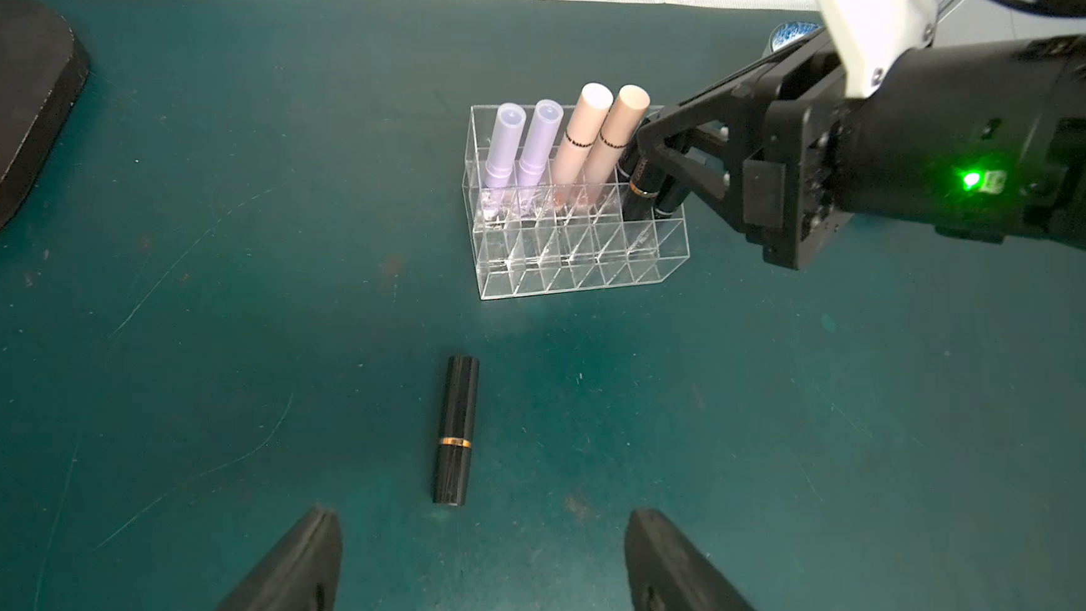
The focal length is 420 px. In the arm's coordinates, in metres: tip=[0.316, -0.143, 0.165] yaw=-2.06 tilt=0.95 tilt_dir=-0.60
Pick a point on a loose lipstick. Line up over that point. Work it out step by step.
Loose lipstick: at (457, 429)
Where the gripper would land: (440, 530)
Gap right in the picture ≈ 0.006 m
Gap up in the picture ≈ 0.048 m
Picture right, in the arm's axes = (cos(yaw), sin(yaw)) = (cos(-2.06), sin(-2.06)) = (-0.470, -0.883)
Picture up, in the arm's axes = (-sin(yaw), cos(yaw)) = (0.883, -0.470)
Move = gap right × picture right + gap up × picture up = 0.006 × (-0.470, -0.883) + 0.048 × (0.883, -0.470) = (0.040, -0.028) m
Goal = tip + move = (0.316, -0.143) + (0.040, -0.028) = (0.356, -0.171) m
Length of the move = √(0.040² + (-0.028)²) = 0.049 m
Already lined up (within 0.02 m)? 0.049 ≥ 0.02, so no
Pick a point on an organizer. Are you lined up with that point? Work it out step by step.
Organizer: at (541, 271)
Where the gripper would land: (440, 530)
Gap right in the picture ≈ 0.064 m
Gap up in the picture ≈ 0.153 m
Picture right, in the arm's axes = (cos(yaw), sin(yaw)) = (cos(-2.06), sin(-2.06)) = (-0.470, -0.883)
Picture up, in the arm's axes = (-sin(yaw), cos(yaw)) = (0.883, -0.470)
Move = gap right × picture right + gap up × picture up = 0.064 × (-0.470, -0.883) + 0.153 × (0.883, -0.470) = (0.105, -0.128) m
Goal = tip + move = (0.316, -0.143) + (0.105, -0.128) = (0.421, -0.271) m
Length of the move = √(0.105² + (-0.128)²) = 0.166 m
Lined up (within 0.02 m)? 0.166 ≥ 0.02, so no
